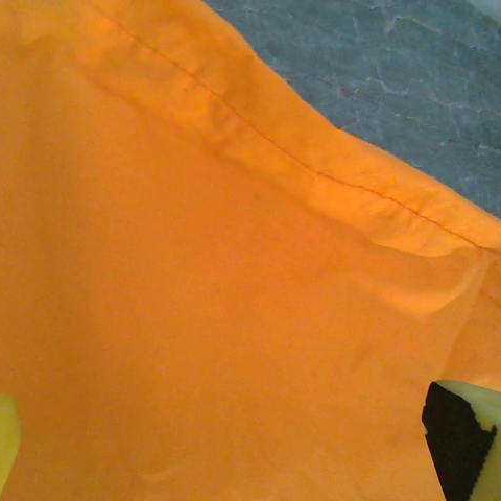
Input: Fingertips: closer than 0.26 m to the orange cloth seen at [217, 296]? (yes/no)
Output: yes
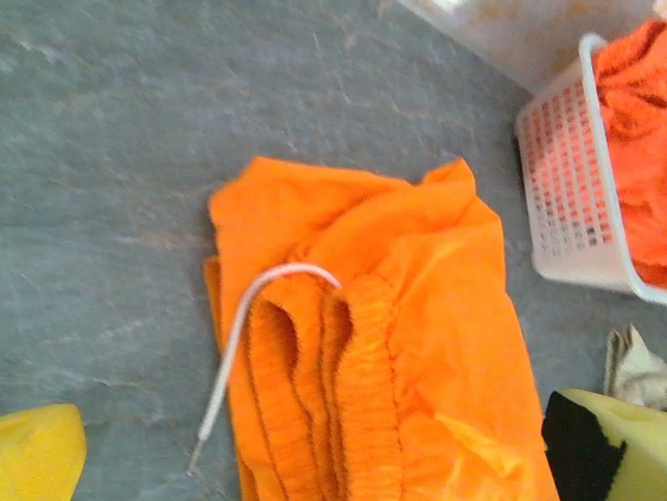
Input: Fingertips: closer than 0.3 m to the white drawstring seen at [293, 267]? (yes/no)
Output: yes
